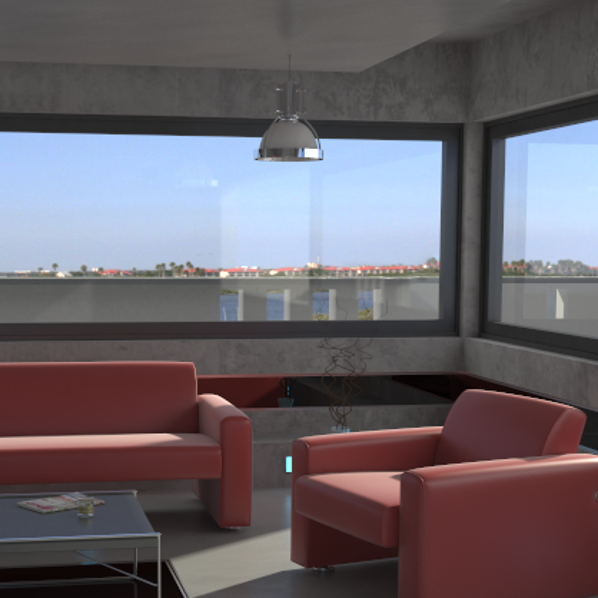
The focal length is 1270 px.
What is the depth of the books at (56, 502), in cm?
581.2
